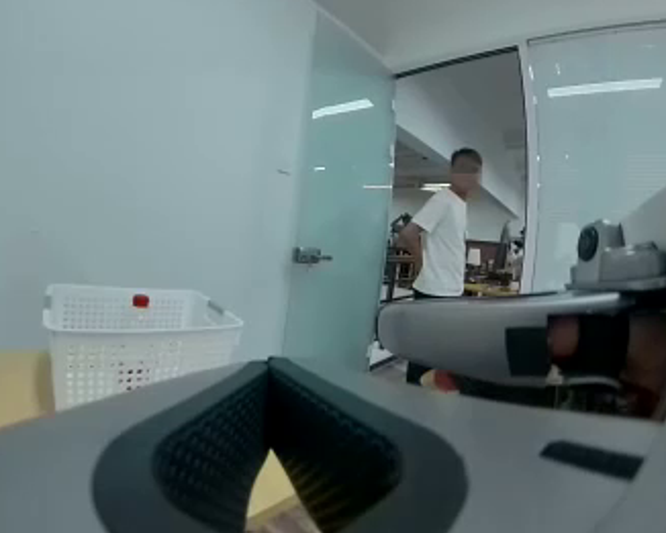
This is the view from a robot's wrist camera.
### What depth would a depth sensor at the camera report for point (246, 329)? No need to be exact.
1.5 metres

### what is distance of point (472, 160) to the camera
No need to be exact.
1.9 metres

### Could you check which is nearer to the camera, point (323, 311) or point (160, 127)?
point (160, 127)

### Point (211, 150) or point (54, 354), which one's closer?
point (54, 354)

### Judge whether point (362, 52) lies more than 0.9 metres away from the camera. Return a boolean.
true

